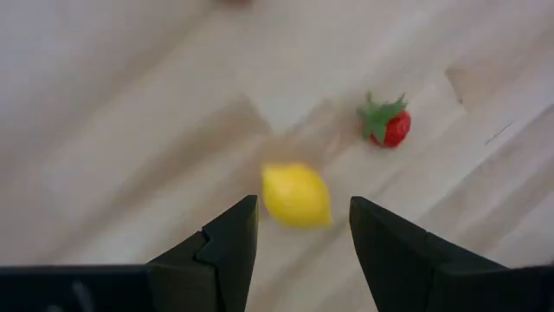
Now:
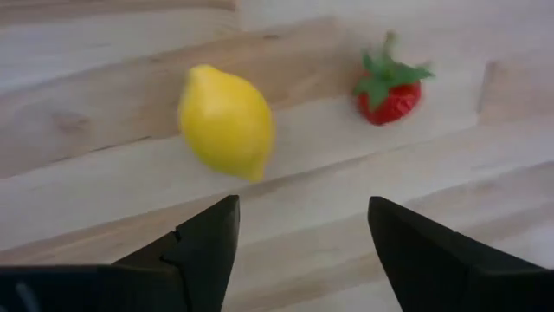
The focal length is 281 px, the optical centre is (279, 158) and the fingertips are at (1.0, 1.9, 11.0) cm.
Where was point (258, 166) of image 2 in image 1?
[326, 215]
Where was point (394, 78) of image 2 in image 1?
[384, 117]
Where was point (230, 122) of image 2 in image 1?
[298, 195]
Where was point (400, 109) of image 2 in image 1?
[401, 133]
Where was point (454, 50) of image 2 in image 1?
[415, 77]
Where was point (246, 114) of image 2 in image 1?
[306, 187]
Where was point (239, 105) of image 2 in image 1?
[300, 183]
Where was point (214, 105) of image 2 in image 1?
[284, 190]
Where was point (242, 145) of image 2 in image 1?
[312, 207]
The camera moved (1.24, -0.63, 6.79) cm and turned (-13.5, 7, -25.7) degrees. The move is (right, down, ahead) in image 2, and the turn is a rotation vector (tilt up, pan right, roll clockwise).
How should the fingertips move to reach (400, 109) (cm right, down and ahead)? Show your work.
Same point in image 1: (401, 133)
Lens distortion: small
Corrected for the turn = (401, 133) rotated by (13.5, -7, 25.7) degrees = (379, 117)
Shift in x = 379 - 400 = -21 px
Pixels from centre = 379 - 279 = 100 px
Depth = (focal length * move right - pixels from centre * move ahead) / shift = (281 * 1.24 - 100 * 6.79) / (-21) = (348.44 - 679) / (-21) = -330.56 / (-21) = 15.7 cm
Right of the camera = (x - centre x) * depth / focal length = (400 - 279) * 15.7 / 281 = 6.8 cm
Down from the camera = (y - centre y) * depth / focal length = (109 - 158) * 15.7 / 281 = -2.7 cm
Offset = (right, down, depth) - fingertips = (6.8, -2.7, 15.7) - (1.0, 1.9, 11.0) = (5.8, -4.6, 4.7) cm
Is that point where the fingertips would close? no
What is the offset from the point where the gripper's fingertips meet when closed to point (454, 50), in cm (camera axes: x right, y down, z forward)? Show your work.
Same point in image 1: (415, 77)
Lens distortion: small
Corrected for the turn = (415, 77) rotated by (13.5, -7, 25.7) degrees = (420, 72)
Shift in x = 420 - 454 = -34 px
Pixels from centre = 420 - 279 = 141 px
Depth = (focal length * move right - pixels from centre * move ahead) / shift = (281 * 1.24 - 141 * 6.79) / (-34) = (348.44 - 957.39) / (-34) = -608.95 / (-34) = 17.9 cm
Right of the camera ≈ 11.3 cm
Down from the camera ≈ -7.0 cm
Offset = (right, down, depth) - fingertips = (11.3, -7.0, 17.9) - (1.0, 1.9, 11.0) = (10.3, -8.9, 6.9) cm
Is that point where the fingertips would close? no
